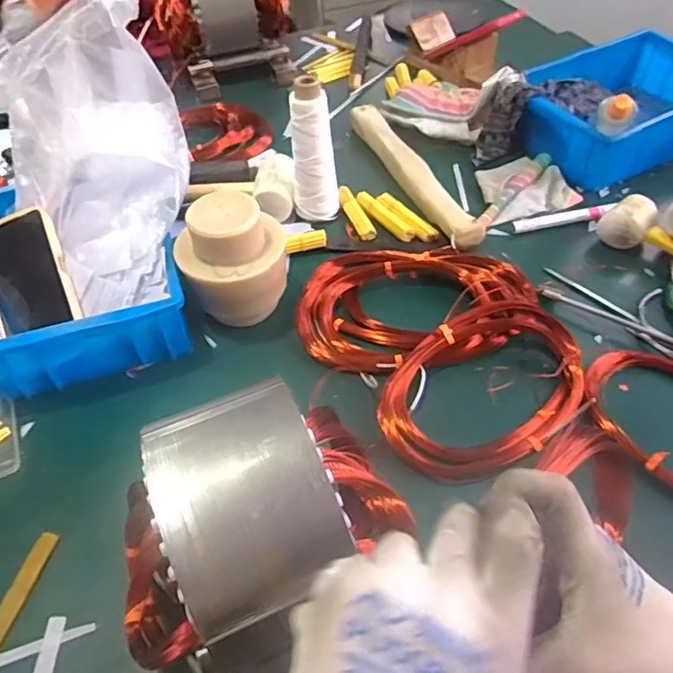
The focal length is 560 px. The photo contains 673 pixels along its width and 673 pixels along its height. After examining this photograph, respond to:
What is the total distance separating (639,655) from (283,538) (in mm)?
182

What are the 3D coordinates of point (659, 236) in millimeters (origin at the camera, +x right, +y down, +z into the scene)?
(376, -117, 650)

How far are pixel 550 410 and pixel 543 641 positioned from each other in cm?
27.1

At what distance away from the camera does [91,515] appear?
0.484m

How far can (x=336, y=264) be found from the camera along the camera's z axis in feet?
2.109

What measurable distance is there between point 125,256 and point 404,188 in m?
0.382

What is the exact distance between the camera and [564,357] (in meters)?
0.551

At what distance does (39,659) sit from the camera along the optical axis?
41.1cm

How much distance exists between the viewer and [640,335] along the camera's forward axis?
1.941 ft

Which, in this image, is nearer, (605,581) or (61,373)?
(605,581)

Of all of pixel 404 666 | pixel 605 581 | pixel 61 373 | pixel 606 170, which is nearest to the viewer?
pixel 404 666

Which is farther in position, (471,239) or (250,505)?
(471,239)

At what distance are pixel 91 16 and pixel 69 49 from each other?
36 millimetres

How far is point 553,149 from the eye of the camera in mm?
774

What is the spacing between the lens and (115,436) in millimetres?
533

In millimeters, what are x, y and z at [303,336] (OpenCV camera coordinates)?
(-35, 0, 587)

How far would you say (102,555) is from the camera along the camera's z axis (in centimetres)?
46.2

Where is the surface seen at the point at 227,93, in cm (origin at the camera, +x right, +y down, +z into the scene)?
(-19.8, -44.2, 101.5)

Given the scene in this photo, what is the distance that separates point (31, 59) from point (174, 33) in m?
0.469

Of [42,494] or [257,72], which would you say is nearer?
[42,494]

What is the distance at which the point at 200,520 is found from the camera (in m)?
0.277

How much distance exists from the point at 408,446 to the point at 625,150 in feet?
1.752

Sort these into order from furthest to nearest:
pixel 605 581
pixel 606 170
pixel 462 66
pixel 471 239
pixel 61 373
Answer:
pixel 462 66 > pixel 606 170 > pixel 471 239 > pixel 61 373 > pixel 605 581
